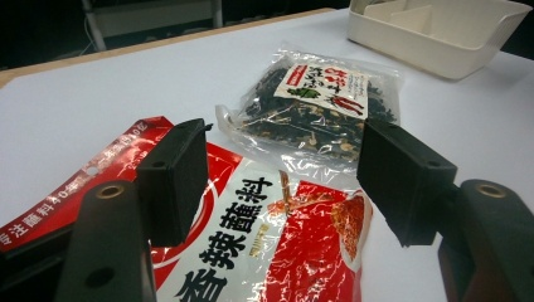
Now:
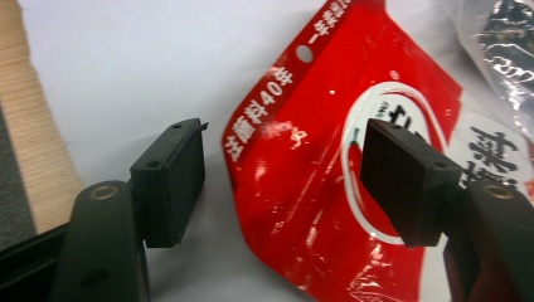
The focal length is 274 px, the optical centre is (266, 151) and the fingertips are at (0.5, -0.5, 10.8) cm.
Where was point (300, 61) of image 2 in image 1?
[87, 175]
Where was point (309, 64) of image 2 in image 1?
[94, 176]
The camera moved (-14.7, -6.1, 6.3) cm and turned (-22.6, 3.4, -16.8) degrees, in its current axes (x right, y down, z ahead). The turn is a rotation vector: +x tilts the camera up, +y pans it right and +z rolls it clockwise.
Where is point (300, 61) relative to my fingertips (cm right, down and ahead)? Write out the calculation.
Same point in image 1: (87, 175)
Lens distortion: small
With the camera's turn undone = (87, 175) rotated by (22.6, -3.4, 16.8) degrees = (63, 0)
Disparity in x = 63 − 300 = -237 px
Pixels from centre = 63 − 266 = -203 px
Depth = (focal length × move right − pixels from centre × move ahead) ÷ disparity = (274 × (-14.7) − (-203) × 6.3) ÷ (-237) = (-4027.8 − (-1278.9)) ÷ (-237) = -2748.9 ÷ (-237) = 11.6 cm
Right of the camera = (x − centre x) × depth ÷ focal length = (300 − 266) × 11.6 ÷ 274 = 1.4 cm
Down from the camera = (y − centre y) × depth ÷ focal length = (61 − 151) × 11.6 ÷ 274 = -3.8 cm
Offset = (right, down, depth) − fingertips = (1.4, -3.8, 11.6) − (0.5, -0.5, 10.8) = (0.9, -3.3, 0.8) cm
Between the fingers? no
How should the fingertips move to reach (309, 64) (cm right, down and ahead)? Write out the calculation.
Same point in image 1: (94, 176)
Lens distortion: small
With the camera's turn undone = (94, 176) rotated by (22.6, -3.4, 16.8) degrees = (72, 4)
Disparity in x = 72 − 309 = -237 px
Pixels from centre = 72 − 266 = -194 px
Depth = (focal length × move right − pixels from centre × move ahead) ÷ disparity = (274 × (-14.7) − (-194) × 6.3) ÷ (-237) = (-4027.8 − (-1222.2)) ÷ (-237) = -2805.6 ÷ (-237) = 11.8 cm
Right of the camera = (x − centre x) × depth ÷ focal length = (309 − 266) × 11.8 ÷ 274 = 1.9 cm
Down from the camera = (y − centre y) × depth ÷ focal length = (64 − 151) × 11.8 ÷ 274 = -3.7 cm
Offset = (right, down, depth) − fingertips = (1.9, -3.7, 11.8) − (0.5, -0.5, 10.8) = (1.4, -3.2, 1.0) cm
Between the fingers? no
